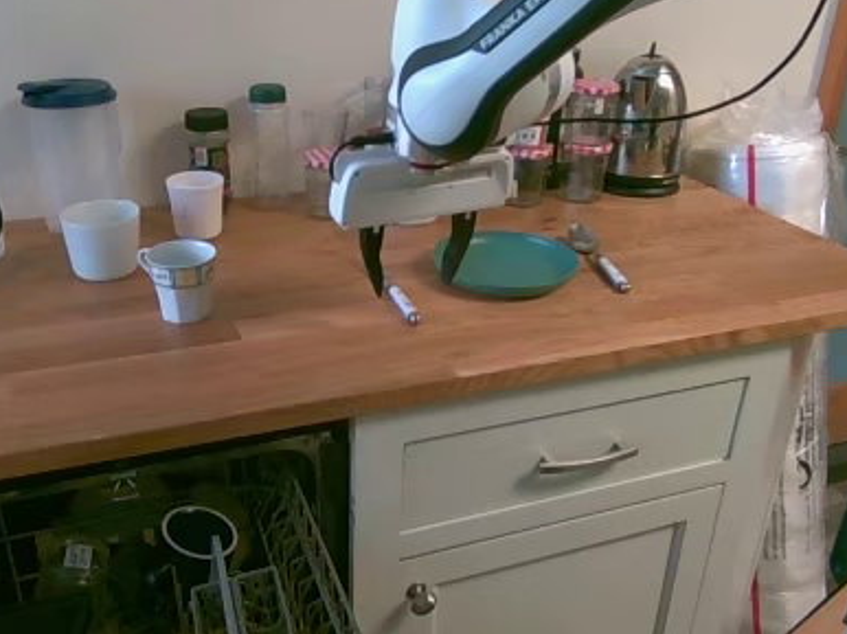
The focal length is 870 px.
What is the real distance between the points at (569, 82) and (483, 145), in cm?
12.2
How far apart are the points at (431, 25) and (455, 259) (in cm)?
28.3
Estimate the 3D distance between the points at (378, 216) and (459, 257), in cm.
12.8
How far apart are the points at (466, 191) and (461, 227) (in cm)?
4.8
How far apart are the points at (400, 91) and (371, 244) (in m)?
0.230
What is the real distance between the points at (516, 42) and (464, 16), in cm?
14.2
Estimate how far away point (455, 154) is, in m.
0.719
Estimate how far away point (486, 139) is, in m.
0.703
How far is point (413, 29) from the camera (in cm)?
79.2
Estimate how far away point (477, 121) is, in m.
0.690
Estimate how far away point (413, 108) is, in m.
0.713
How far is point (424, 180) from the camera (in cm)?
89.4
